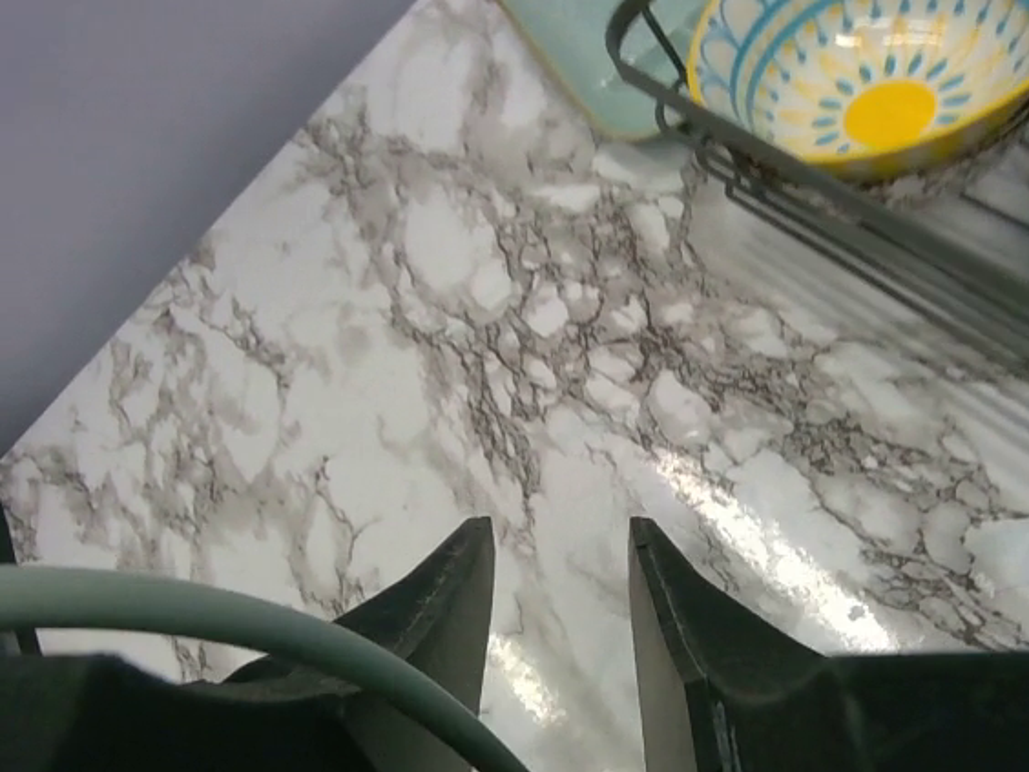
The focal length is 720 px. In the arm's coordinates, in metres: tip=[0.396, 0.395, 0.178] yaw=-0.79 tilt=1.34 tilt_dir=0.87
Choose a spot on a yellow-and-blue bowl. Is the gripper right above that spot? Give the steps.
Yellow-and-blue bowl: at (873, 90)
Where the gripper would land: (719, 650)
Gap right in the image ≈ 0.092 m
Gap up in the image ≈ 0.186 m
Image right, in the arm's axes = (cos(yaw), sin(yaw)) = (cos(-0.79), sin(-0.79)) = (0.704, -0.710)
Image up, in the arm's axes = (-sin(yaw), cos(yaw)) = (0.710, 0.704)
Move = gap right · image right + gap up · image up = 0.092 · (0.704, -0.710) + 0.186 · (0.710, 0.704) = (0.197, 0.066) m
Target = tip + move = (0.396, 0.395) + (0.197, 0.066) = (0.593, 0.461) m
Distance to move = √(0.197² + 0.066²) = 0.208 m
Lined up (within 0.02 m)? 0.208 ≥ 0.02, so no
